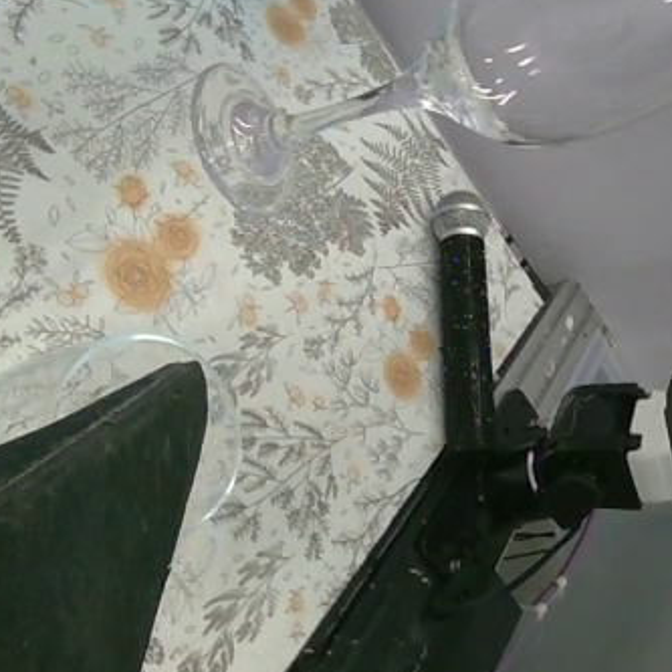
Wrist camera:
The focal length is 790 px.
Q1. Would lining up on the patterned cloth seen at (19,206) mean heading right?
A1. no

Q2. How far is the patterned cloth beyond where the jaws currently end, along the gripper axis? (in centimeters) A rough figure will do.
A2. 23 centimeters or so.

